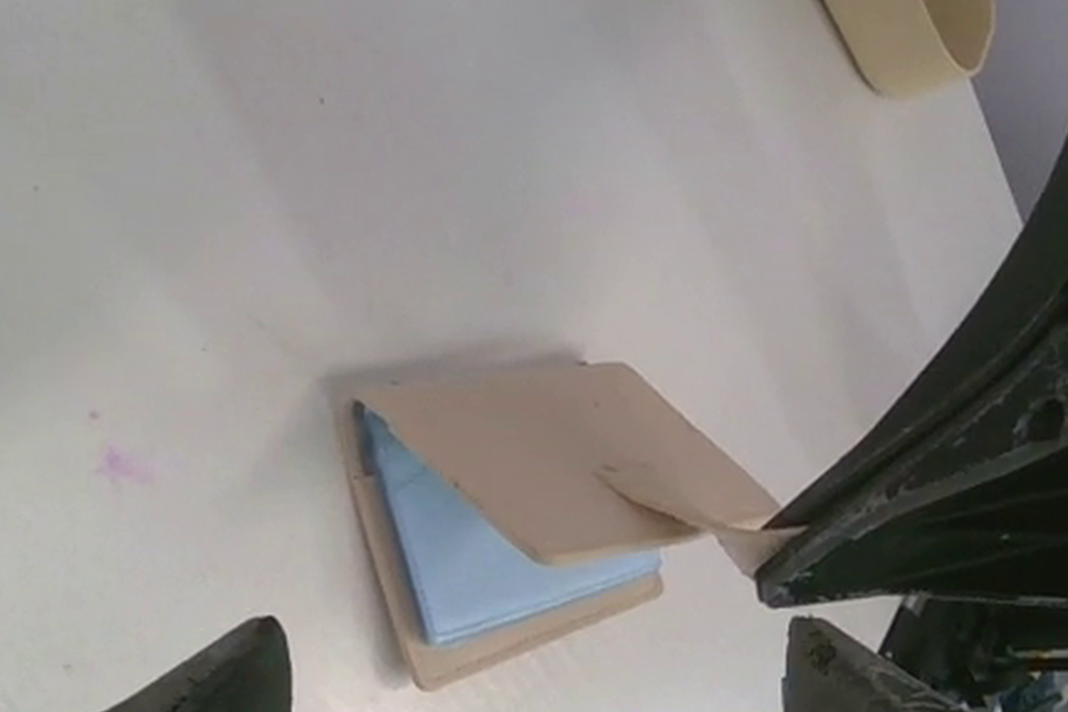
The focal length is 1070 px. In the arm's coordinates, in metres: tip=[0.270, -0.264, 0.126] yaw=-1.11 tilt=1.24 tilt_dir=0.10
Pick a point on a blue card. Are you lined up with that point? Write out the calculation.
Blue card: at (483, 564)
Spot straight below the gripper: (154, 674)
Offset right in the picture ~ 0.089 m
Offset up in the picture ~ 0.034 m
Picture right, in the arm's axes = (cos(yaw), sin(yaw)) = (cos(-1.11), sin(-1.11)) = (0.445, -0.896)
Picture up, in the arm's axes = (-sin(yaw), cos(yaw)) = (0.896, 0.445)
Move = offset right * picture right + offset up * picture up = 0.089 * (0.445, -0.896) + 0.034 * (0.896, 0.445) = (0.070, -0.065) m
New position = tip + move = (0.270, -0.264) + (0.070, -0.065) = (0.340, -0.329) m
Length of the move = sqrt(0.070**2 + (-0.065)**2) = 0.096 m
Lined up (within 0.02 m)? 0.096 >= 0.02, so no
